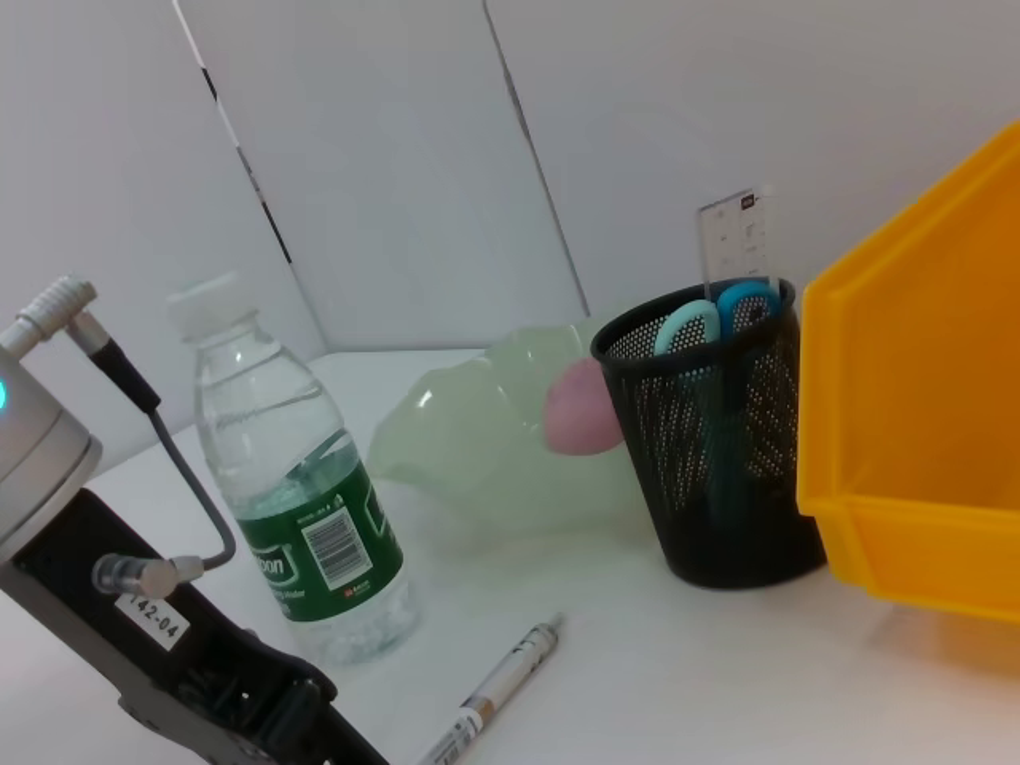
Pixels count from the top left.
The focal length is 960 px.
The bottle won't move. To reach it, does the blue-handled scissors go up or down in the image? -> down
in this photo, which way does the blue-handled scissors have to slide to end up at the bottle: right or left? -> left
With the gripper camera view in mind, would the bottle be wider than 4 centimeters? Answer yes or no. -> Yes
